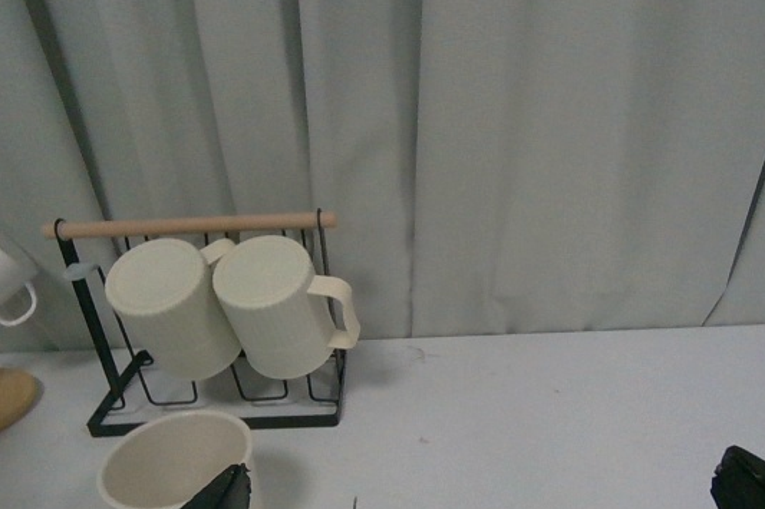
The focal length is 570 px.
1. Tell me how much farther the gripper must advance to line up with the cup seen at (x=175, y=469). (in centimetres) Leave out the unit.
22.8
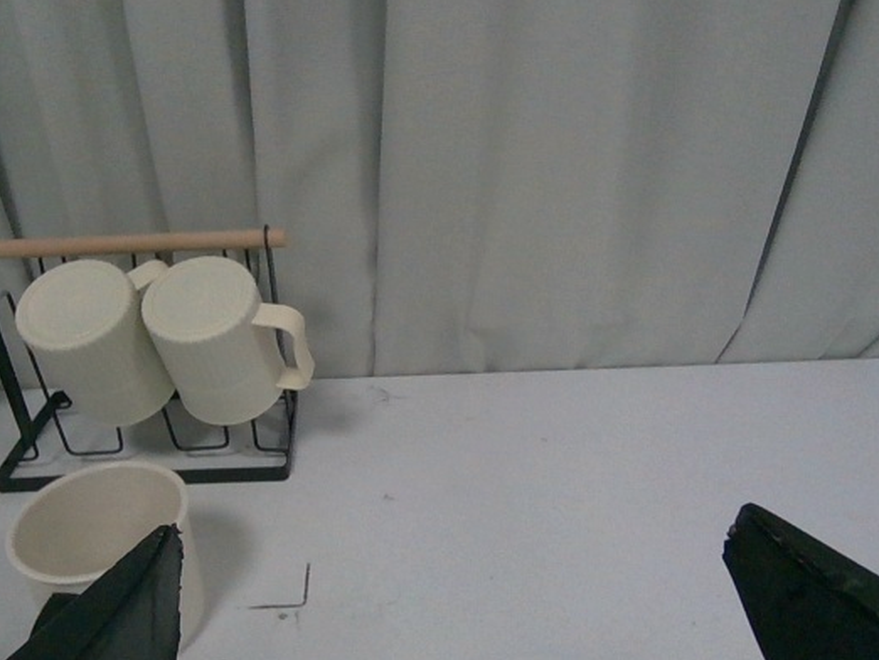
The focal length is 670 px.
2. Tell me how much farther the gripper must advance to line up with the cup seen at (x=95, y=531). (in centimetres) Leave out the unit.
22.8
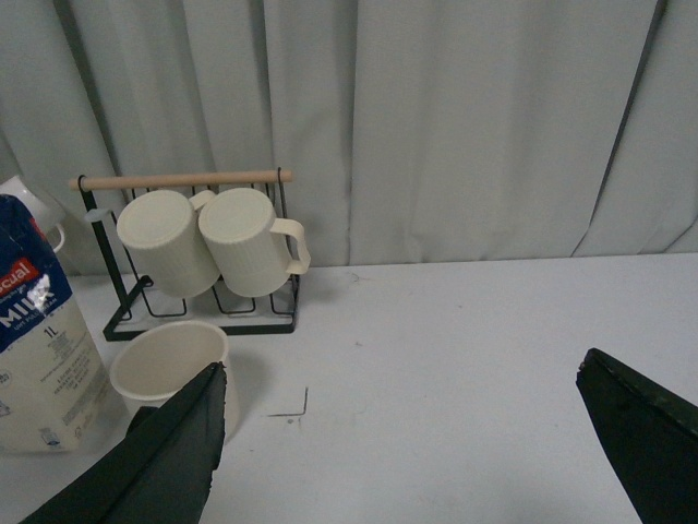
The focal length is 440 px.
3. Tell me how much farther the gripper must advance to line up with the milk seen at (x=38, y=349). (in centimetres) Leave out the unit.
15.3
